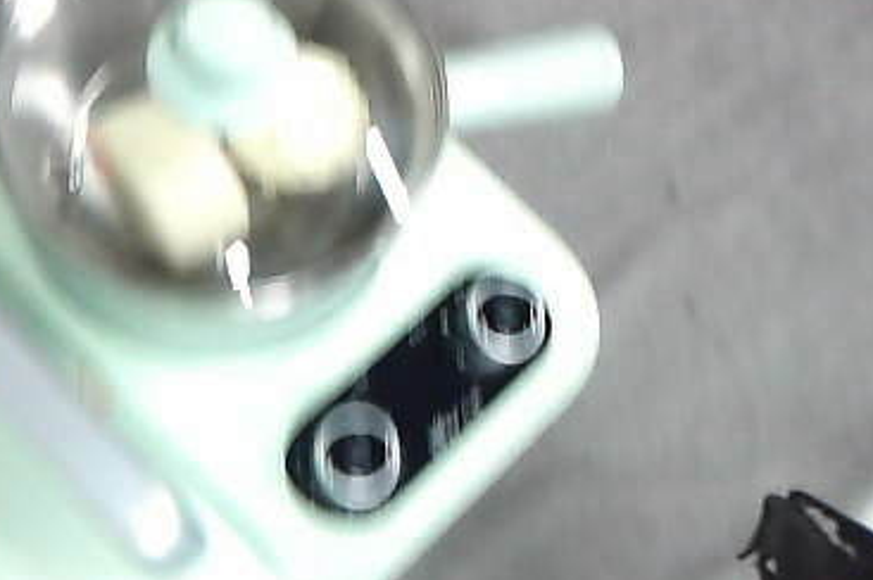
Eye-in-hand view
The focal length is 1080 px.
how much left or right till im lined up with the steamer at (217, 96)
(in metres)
0.048 m to the left

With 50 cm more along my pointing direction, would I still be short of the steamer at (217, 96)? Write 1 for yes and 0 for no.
0

